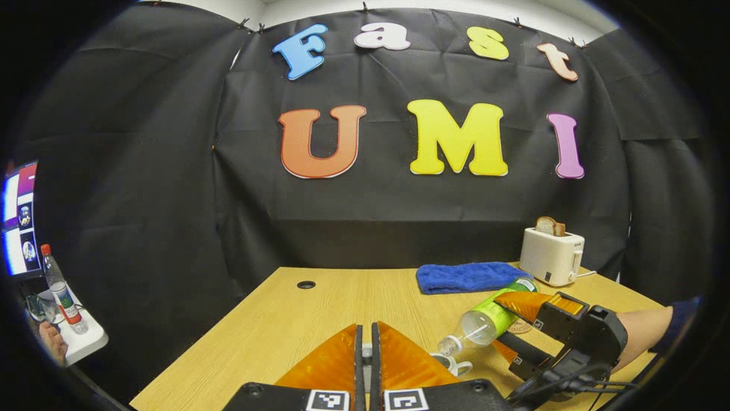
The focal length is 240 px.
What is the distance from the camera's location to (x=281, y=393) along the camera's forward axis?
0.054m

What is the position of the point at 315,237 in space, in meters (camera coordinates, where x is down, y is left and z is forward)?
(0.118, 0.163, 0.764)

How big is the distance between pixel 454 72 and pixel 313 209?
2.551 feet

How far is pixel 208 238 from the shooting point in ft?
2.300

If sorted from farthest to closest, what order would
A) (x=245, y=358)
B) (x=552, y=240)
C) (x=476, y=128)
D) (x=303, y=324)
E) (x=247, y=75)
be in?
(x=247, y=75) → (x=476, y=128) → (x=552, y=240) → (x=303, y=324) → (x=245, y=358)

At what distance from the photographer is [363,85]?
78.2 cm

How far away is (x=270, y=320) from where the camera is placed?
16.54 inches

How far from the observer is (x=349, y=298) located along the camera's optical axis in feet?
1.785

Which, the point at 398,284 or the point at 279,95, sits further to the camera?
the point at 279,95

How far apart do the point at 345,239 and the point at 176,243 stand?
0.567 m

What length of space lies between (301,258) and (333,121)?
1.799ft

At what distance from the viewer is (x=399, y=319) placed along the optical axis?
17.33 inches

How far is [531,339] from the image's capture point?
29.2 cm

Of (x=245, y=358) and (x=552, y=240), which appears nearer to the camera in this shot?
(x=245, y=358)

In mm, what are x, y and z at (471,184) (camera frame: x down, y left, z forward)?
(-83, -345, 720)

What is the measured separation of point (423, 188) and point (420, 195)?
29mm

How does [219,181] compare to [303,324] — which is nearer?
[303,324]

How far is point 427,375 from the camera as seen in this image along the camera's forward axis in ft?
0.236

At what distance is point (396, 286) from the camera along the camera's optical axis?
0.614 metres

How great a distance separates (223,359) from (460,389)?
40.0 centimetres

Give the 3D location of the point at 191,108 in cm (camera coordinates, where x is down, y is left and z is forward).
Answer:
(-42.1, 62.3, 63.1)

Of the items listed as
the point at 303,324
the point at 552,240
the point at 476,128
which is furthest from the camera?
the point at 476,128

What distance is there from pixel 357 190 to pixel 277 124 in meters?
0.413
